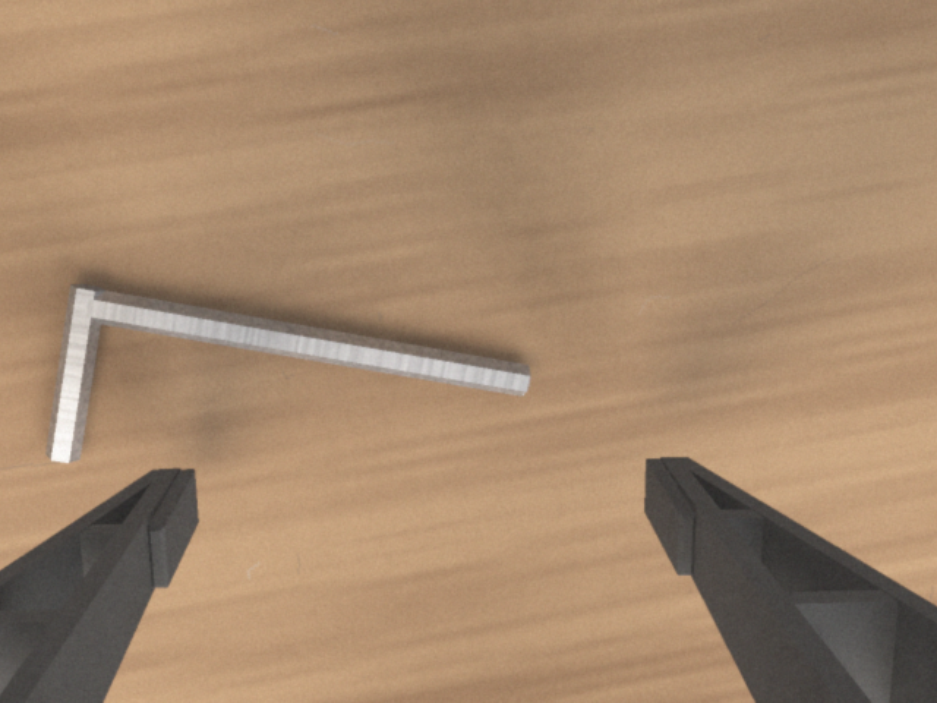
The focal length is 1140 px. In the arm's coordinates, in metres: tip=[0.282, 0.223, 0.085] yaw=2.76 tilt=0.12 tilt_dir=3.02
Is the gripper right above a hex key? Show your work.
Hex key: at (240, 334)
Where the gripper would land: (408, 456)
Gap right in the picture ≈ -0.024 m
Gap up in the picture ≈ 0.022 m
Picture right, in the arm's axes = (cos(yaw), sin(yaw)) = (cos(2.76), sin(2.76)) = (-0.928, 0.372)
Picture up, in the arm's axes = (-sin(yaw), cos(yaw)) = (-0.372, -0.928)
Move = gap right × picture right + gap up × picture up = -0.024 × (-0.928, 0.372) + 0.022 × (-0.372, -0.928) = (0.014, -0.029) m
New position = tip + move = (0.282, 0.223) + (0.014, -0.029) = (0.296, 0.194) m
Length of the move = √(0.014² + (-0.029)²) = 0.032 m
Lined up (within 0.02 m)? 0.032 ≥ 0.02, so no
